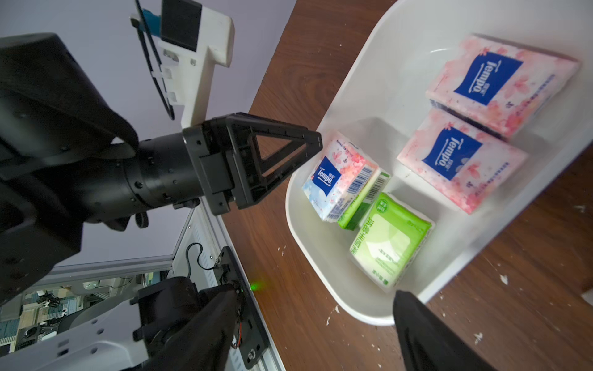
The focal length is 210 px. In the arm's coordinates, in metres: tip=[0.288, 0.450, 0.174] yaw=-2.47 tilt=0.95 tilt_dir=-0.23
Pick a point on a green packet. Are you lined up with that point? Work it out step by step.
Green packet: at (396, 228)
Spot straight below the gripper: (401, 274)
Gap right in the image: about 0.000 m
Gap up in the image: about 0.037 m
Image right, in the arm's axes = (cos(yaw), sin(yaw)) = (cos(-2.47), sin(-2.47)) = (-0.783, -0.622)
Image up, in the arm's axes = (-sin(yaw), cos(yaw)) = (0.622, -0.783)
Move = gap right * image right + gap up * image up = 0.000 * (-0.783, -0.622) + 0.037 * (0.622, -0.783) = (0.023, -0.029) m
New position = tip + move = (0.288, 0.450) + (0.023, -0.029) = (0.311, 0.421) m
Distance to move = sqrt(0.023^2 + (-0.029)^2) = 0.037 m
Lined up (within 0.02 m)? 0.037 >= 0.02, so no
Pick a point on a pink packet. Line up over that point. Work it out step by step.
Pink packet: at (460, 159)
Spot straight below the gripper: (401, 274)
Gap right in the image: about 0.054 m
Gap up in the image: about 0.086 m
Image right, in the arm's axes = (cos(yaw), sin(yaw)) = (cos(-2.47), sin(-2.47)) = (-0.783, -0.622)
Image up, in the arm's axes = (-sin(yaw), cos(yaw)) = (0.622, -0.783)
Move = gap right * image right + gap up * image up = 0.054 * (-0.783, -0.622) + 0.086 * (0.622, -0.783) = (0.011, -0.101) m
New position = tip + move = (0.288, 0.450) + (0.011, -0.101) = (0.299, 0.349) m
Distance to move = sqrt(0.011^2 + (-0.101)^2) = 0.102 m
Lined up before the move (within 0.02 m)? 0.102 >= 0.02, so no
